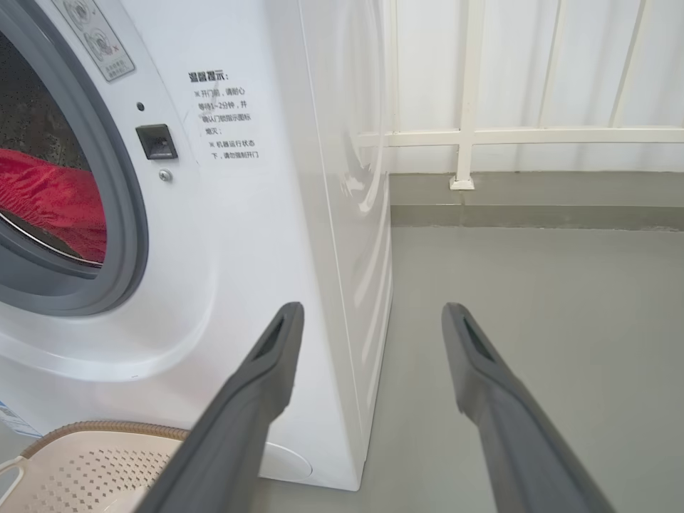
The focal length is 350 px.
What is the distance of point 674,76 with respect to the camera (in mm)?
795

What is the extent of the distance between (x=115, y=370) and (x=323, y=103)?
0.36 meters

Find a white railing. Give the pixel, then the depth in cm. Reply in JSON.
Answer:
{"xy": [468, 135], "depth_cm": 91.7}

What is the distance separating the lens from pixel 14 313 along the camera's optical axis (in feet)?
1.26

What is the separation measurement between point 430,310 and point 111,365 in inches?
20.97

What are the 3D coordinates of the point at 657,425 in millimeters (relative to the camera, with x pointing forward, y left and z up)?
(451, -446, -239)

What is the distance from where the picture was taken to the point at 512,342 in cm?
60.6

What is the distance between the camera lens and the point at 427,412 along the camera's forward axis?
52.4 centimetres

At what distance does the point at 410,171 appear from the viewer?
3.519ft

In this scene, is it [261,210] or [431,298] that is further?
[431,298]

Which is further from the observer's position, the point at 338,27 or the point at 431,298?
the point at 431,298

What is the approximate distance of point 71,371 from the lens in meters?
0.40

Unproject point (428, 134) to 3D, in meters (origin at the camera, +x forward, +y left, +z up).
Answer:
(0.935, -0.236, 0.334)

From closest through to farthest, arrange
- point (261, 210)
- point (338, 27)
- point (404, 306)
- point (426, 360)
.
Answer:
point (261, 210) < point (338, 27) < point (426, 360) < point (404, 306)

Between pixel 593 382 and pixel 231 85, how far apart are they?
2.093 feet

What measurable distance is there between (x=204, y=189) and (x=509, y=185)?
3.192ft

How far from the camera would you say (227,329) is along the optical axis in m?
0.29

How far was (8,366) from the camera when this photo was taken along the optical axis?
417 mm
